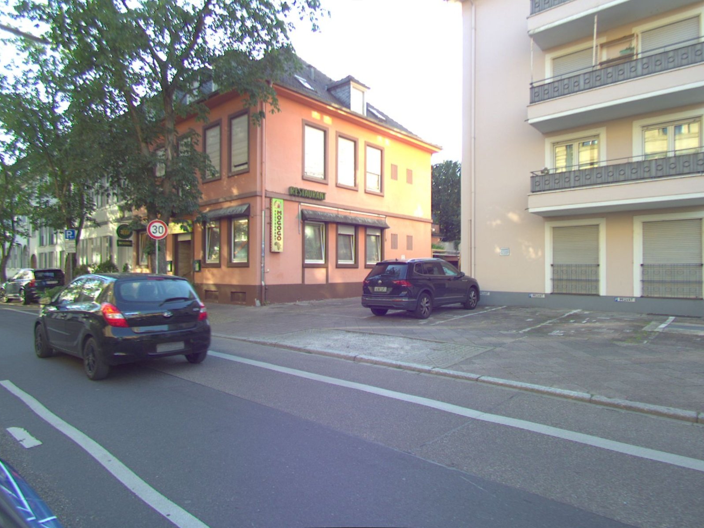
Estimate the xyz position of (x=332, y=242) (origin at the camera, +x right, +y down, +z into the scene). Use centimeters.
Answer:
(-88, -94, 1952)

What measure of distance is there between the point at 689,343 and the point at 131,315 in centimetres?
932

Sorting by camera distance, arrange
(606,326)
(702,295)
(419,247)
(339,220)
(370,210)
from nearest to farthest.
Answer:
(606,326), (702,295), (339,220), (370,210), (419,247)

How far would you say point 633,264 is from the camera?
1239cm

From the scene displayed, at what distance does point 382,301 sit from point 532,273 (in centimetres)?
562

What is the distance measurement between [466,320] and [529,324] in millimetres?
1658

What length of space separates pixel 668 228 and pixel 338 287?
12.3 m

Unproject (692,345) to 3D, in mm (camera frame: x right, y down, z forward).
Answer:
(6141, 1423, 7805)

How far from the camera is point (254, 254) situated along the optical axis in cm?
1659

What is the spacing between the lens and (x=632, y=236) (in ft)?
40.7

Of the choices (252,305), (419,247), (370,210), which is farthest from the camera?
(419,247)

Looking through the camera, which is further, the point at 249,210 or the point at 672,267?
the point at 249,210

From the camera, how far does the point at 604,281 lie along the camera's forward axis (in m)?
12.9

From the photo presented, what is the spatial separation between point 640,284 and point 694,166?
331 cm

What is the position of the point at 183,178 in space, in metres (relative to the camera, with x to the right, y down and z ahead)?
(-5.47, -2.70, 14.37)

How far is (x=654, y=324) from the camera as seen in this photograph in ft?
33.4

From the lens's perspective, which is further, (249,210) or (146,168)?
(249,210)

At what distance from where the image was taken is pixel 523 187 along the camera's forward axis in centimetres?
1453

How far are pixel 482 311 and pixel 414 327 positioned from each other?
3.79 meters

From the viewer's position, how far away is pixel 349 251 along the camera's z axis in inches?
827

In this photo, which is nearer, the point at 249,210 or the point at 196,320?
the point at 196,320

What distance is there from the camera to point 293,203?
1784 centimetres

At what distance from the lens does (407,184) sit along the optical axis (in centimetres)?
2397
